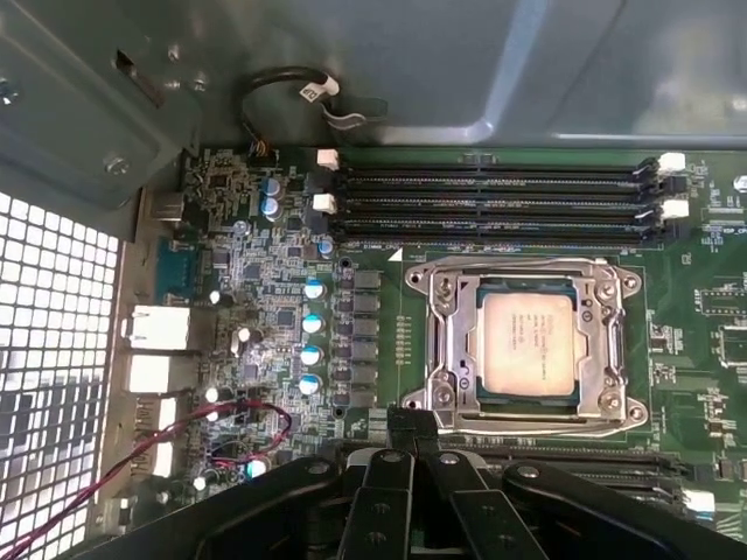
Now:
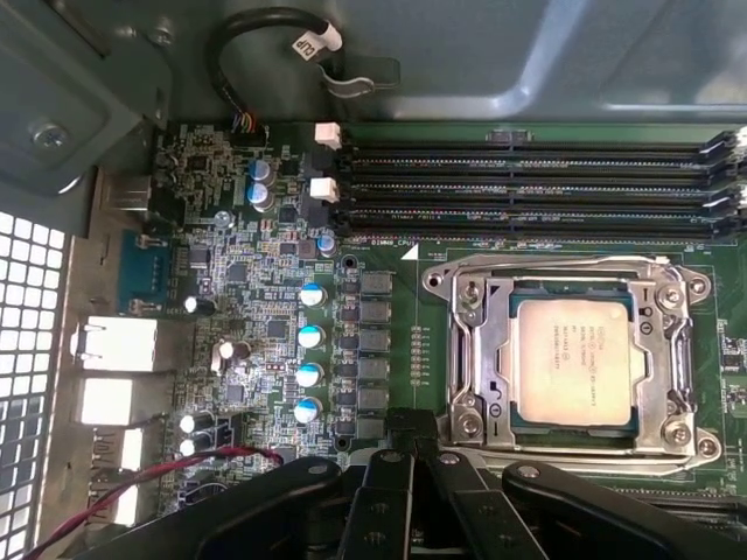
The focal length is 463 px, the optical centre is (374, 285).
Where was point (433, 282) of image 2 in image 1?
[414, 279]
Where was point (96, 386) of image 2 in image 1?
[140, 362]
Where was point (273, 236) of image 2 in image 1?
[282, 241]
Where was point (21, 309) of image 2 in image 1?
[89, 299]
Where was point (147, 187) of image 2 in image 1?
[181, 201]
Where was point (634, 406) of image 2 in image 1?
[577, 380]
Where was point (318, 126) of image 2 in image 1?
[319, 152]
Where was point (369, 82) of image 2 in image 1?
[361, 117]
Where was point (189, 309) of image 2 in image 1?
[213, 301]
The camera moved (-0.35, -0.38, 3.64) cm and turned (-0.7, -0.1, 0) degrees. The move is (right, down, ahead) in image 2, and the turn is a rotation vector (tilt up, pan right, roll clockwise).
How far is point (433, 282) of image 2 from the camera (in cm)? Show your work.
Match in image 1: (414, 279)
Lens distortion: small
Without the rotation = (414, 279) rotated by (0.7, 0.1, 0) degrees = (415, 273)
Parallax in x = 415 - 433 = -18 px
Pixels from centre = 415 - 374 = 41 px
Depth = (focal length * move right - pixels from centre * move ahead) / parallax = (463 * (-0.35) - 41 * 3.64) / (-18) = (-162.05 - 149.24) / (-18) = -311.29 / (-18) = 17.3 cm
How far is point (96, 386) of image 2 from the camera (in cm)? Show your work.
Match in image 1: (140, 362)
Lens distortion: small
Without the rotation = (140, 362) rotated by (0.7, 0.1, 0) degrees = (141, 356)
Parallax in x = 141 - 96 = 45 px
Pixels from centre = 141 - 374 = -233 px
Depth = (focal length * move right - pixels from centre * move ahead) / parallax = (463 * (-0.35) - (-233) * 3.64) / 45 = (-162.05 - (-848.12)) / 45 = 686.07 / 45 = 15.2 cm
